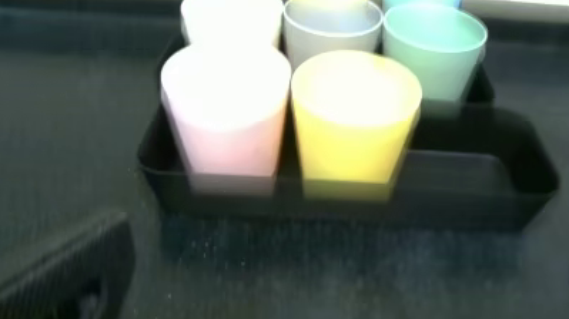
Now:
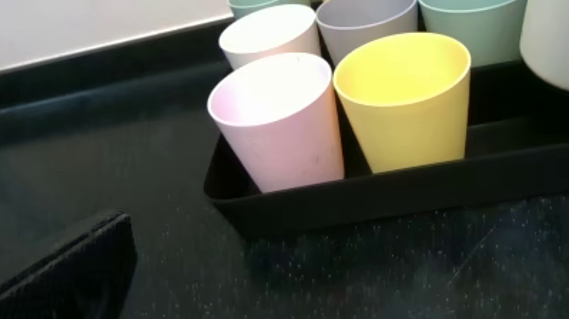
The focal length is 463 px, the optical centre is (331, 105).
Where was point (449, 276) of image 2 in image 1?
[354, 286]
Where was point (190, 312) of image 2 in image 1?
hidden
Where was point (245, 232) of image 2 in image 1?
[168, 205]
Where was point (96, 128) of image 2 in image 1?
[18, 55]
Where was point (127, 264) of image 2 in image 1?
on the gripper
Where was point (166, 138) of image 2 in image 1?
[96, 86]
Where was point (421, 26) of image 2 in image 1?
[379, 47]
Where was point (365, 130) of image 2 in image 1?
[309, 135]
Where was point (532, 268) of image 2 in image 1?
[426, 292]
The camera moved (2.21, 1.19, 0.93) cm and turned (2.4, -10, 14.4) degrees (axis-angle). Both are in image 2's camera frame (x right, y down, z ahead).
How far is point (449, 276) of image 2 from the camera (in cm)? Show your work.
In image 1: (354, 286)
Lens distortion: small
Corrected for the turn = (354, 286) rotated by (-2.4, 10, -14.4) degrees = (487, 293)
Shift in x = 487 − 449 = 38 px
Pixels from centre = 487 − 331 = 156 px
Depth = (focal length × move right − pixels from centre × move ahead) ÷ shift = (463 × 2.21 − 156 × 0.93) ÷ 38 = (1023.23 − 145.08) ÷ 38 = 878.15 ÷ 38 = 23.1 cm
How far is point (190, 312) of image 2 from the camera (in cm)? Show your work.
In image 1: hidden, so can't triangulate
Depth ≈ 25.7 cm
